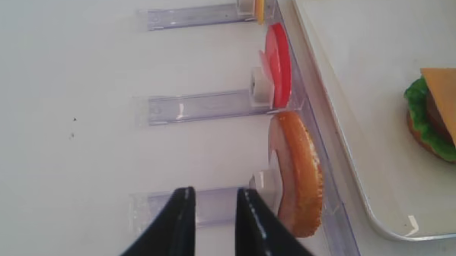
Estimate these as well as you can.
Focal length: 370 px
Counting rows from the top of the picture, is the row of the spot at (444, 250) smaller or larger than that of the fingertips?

The row number is larger for the spot at (444, 250).

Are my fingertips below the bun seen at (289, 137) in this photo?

Yes.

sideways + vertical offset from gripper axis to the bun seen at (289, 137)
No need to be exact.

The in-plane displacement from the gripper axis to the bun seen at (289, 137) amounts to 0.05 m to the right and 0.03 m down.

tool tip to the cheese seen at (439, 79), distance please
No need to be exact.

Roughly 0.28 m.

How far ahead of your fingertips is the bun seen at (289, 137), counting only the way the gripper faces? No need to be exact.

Around 0.11 m to go.

